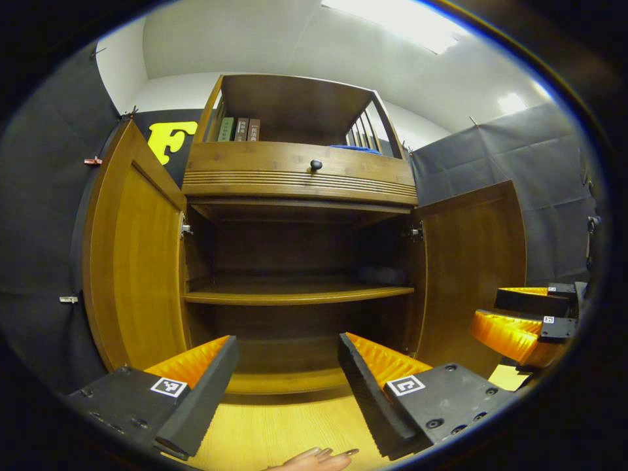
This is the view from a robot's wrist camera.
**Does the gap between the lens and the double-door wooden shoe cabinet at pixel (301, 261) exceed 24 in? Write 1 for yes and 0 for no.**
1

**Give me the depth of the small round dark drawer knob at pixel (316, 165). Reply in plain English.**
I'd say 17.1 in.

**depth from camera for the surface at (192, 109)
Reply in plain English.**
About 32.3 in from the camera.

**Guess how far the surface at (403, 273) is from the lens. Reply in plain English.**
Roughly 21.7 in from the viewpoint.

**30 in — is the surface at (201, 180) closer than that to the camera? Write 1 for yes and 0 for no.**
1

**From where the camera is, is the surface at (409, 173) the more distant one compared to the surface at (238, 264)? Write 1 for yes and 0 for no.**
0

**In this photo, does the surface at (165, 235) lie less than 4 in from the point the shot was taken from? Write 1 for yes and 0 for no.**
0

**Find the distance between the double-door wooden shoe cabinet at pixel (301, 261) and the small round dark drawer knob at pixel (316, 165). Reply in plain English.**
Roughly 18.1 in.

